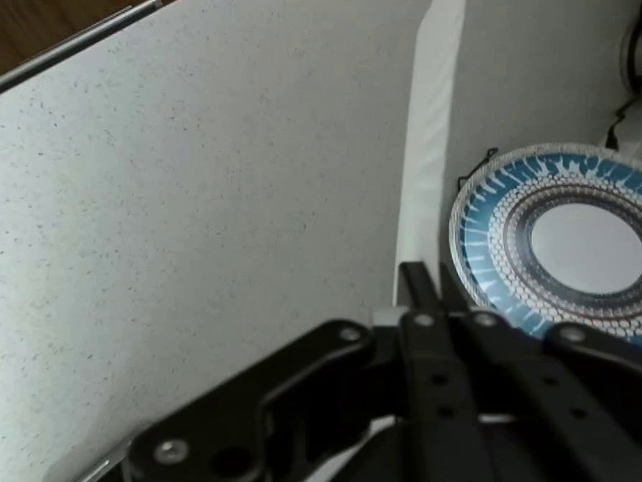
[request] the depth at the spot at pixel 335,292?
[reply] 76.6 cm
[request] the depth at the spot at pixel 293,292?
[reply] 71.9 cm
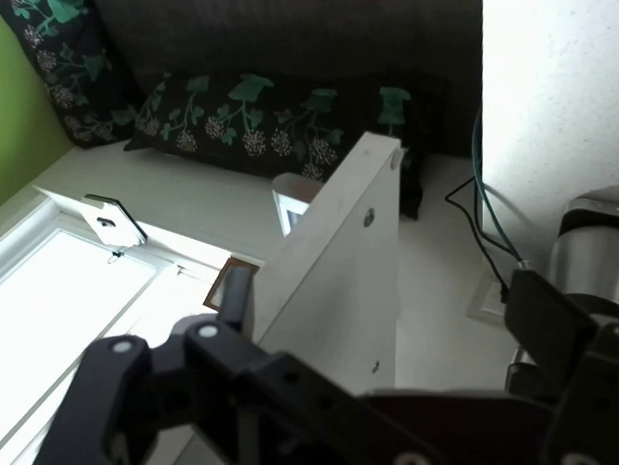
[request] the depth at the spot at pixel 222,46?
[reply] 149.4 cm
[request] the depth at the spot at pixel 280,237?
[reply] 128.5 cm
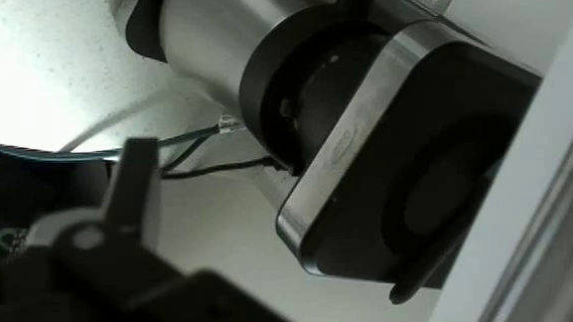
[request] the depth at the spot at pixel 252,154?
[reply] 83.7 cm
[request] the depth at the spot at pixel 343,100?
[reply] 47.9 cm
